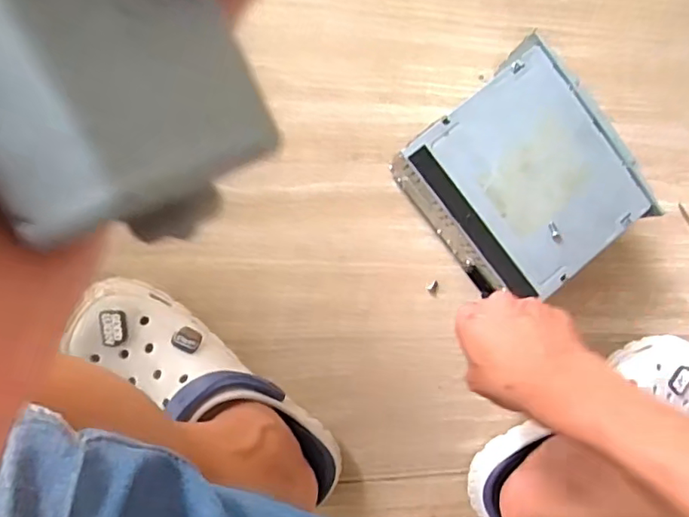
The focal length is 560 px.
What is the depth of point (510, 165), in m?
0.463
